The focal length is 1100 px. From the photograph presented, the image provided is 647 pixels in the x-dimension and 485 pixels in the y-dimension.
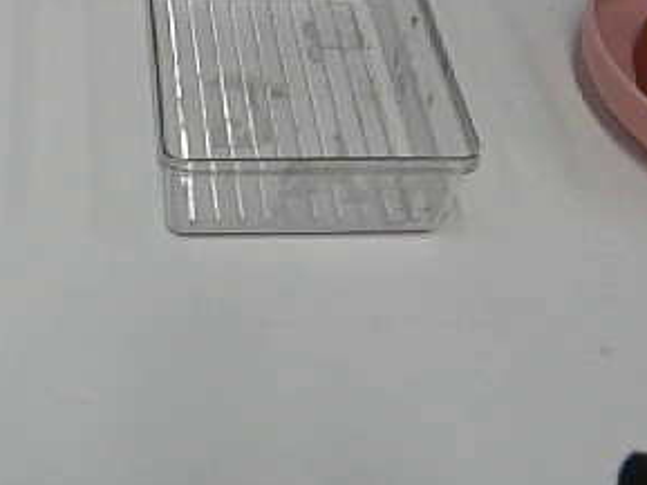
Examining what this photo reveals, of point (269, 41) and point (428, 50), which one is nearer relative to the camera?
point (428, 50)

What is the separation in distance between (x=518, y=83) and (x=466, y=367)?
0.183 meters

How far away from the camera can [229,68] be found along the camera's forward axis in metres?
0.548

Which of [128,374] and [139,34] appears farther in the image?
[139,34]

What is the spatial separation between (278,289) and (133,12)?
0.192 metres

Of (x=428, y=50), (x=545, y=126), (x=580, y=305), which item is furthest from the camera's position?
(x=545, y=126)

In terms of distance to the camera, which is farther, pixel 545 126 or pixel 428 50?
pixel 545 126

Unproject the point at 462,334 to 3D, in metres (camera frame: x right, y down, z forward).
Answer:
(0.055, 0.037, 0.458)

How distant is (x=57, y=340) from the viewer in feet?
1.382

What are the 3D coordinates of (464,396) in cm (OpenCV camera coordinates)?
(5.3, 5.9, 43.7)

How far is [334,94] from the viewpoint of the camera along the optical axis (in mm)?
546

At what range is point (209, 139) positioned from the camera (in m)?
0.511

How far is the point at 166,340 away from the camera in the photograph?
16.95 inches

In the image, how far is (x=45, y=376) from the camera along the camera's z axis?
409 mm

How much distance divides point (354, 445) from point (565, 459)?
78 mm

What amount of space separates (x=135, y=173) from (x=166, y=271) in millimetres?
59

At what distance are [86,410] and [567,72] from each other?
1.027 ft

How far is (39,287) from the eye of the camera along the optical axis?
437 mm

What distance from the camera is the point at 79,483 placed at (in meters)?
0.382

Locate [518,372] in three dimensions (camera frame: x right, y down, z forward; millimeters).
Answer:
(75, 51, 450)

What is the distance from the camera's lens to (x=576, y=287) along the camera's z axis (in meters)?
0.485

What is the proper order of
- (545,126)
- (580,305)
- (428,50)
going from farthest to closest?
(545,126), (428,50), (580,305)

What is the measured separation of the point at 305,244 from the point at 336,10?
17.0 cm
